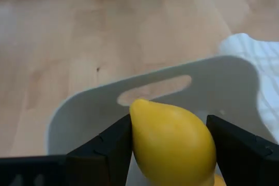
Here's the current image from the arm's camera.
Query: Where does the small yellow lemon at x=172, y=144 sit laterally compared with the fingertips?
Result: Left by 0.4 cm
